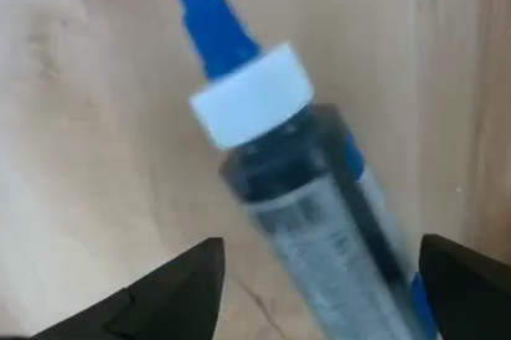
How far is the bottle at (x=283, y=135) from where the fingertips are? Tell me briefly.
About 1.5 in from the bottle at (x=283, y=135).
